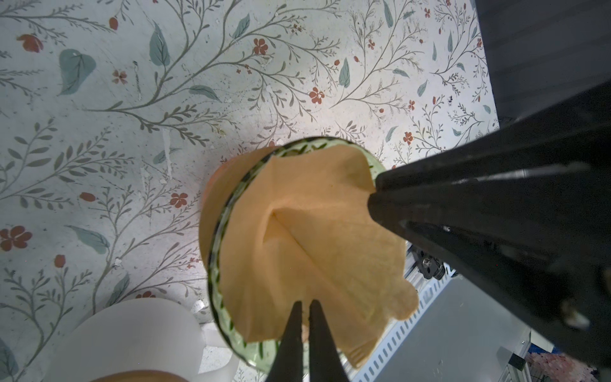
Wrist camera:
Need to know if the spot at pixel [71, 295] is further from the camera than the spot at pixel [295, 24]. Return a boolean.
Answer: False
